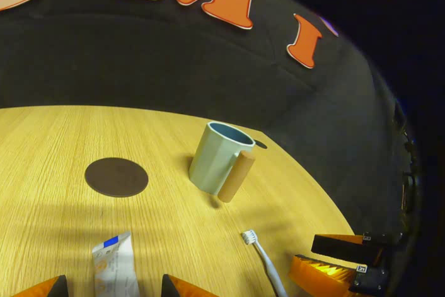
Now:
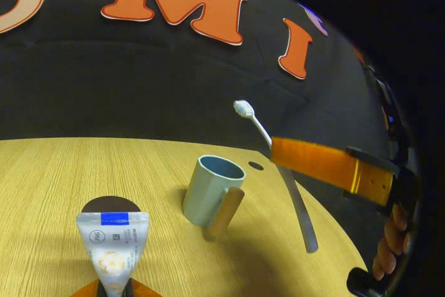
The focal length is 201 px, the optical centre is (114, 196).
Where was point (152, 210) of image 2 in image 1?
[158, 174]
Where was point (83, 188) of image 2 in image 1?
[87, 150]
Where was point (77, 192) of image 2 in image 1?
[80, 153]
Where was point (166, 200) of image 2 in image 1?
[172, 165]
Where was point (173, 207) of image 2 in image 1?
[179, 172]
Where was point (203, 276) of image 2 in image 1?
[212, 242]
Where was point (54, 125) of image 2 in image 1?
[58, 92]
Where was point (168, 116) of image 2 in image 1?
[175, 89]
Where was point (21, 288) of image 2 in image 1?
[18, 249]
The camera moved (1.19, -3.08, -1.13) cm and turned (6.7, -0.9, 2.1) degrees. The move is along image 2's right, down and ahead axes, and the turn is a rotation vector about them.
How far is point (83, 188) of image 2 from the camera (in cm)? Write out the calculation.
Match in image 1: (87, 150)
Lens distortion: too large to triangulate
Estimated depth ~ 35.6 cm
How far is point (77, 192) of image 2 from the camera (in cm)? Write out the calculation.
Match in image 1: (80, 153)
Lens distortion: too large to triangulate
Estimated depth ~ 34.5 cm
